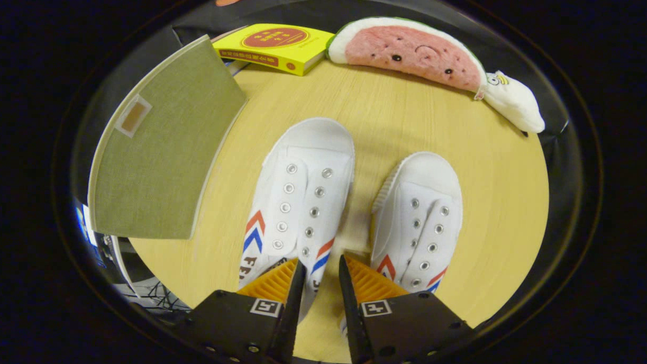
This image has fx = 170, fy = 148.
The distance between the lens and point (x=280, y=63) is 207 millimeters.
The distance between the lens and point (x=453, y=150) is 179 millimeters.
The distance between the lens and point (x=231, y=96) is 190 millimeters.
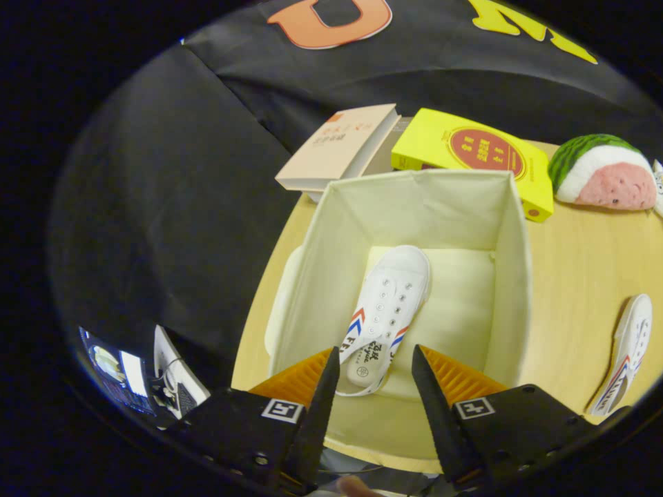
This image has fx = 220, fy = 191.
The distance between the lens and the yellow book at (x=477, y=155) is 253 millimeters.
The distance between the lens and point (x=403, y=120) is 383 millimeters.
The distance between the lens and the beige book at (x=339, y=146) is 356 millimeters.
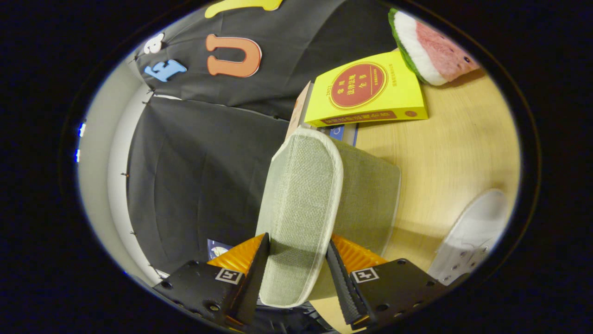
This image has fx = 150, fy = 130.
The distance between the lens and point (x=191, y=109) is 738 millimeters.
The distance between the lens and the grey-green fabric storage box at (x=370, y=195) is 159 millimeters.
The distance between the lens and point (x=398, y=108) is 160 millimeters.
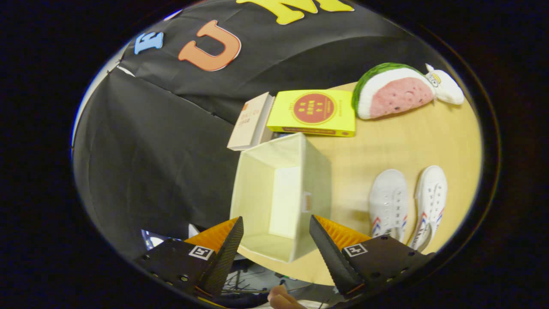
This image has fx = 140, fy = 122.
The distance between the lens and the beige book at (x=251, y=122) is 486 millimeters.
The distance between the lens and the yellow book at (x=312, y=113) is 370 millimeters.
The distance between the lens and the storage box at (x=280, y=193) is 427 millimeters.
